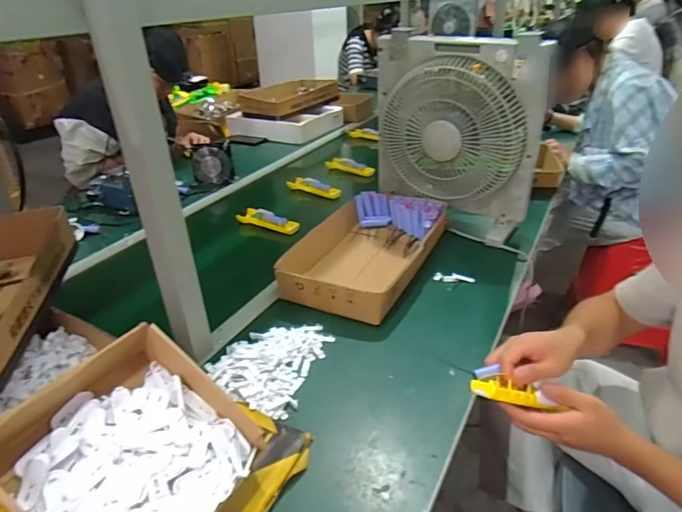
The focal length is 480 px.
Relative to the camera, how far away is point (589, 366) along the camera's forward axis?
892 millimetres

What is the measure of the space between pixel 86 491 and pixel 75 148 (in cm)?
139.6

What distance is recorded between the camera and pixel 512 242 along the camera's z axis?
109.5 cm

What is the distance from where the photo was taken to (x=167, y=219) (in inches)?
25.55

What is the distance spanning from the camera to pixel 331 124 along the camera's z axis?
1.87 m

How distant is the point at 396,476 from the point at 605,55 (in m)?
1.45

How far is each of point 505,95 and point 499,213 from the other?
0.26m

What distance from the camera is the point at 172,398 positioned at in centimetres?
55.8

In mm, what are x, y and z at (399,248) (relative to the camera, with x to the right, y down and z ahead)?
(127, -16, 1047)

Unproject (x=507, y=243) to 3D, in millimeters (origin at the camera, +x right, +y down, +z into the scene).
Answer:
(379, -27, 1092)

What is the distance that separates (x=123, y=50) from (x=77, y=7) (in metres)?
0.06

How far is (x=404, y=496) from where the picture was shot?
55.1 cm

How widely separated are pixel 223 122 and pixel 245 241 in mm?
1107

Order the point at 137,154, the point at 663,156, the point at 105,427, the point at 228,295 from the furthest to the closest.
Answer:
the point at 663,156 → the point at 228,295 → the point at 137,154 → the point at 105,427

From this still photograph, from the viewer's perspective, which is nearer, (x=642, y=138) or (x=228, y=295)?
(x=228, y=295)

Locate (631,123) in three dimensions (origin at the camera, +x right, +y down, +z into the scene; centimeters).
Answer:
(81.2, -36.8, 134.2)

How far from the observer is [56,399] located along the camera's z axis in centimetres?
51.0

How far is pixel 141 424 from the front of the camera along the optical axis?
531mm

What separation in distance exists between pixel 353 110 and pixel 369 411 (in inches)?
61.59

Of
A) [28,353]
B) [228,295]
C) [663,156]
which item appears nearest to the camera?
[28,353]

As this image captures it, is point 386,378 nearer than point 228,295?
Yes

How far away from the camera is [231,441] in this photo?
54.8 centimetres

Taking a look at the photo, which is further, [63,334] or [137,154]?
[63,334]
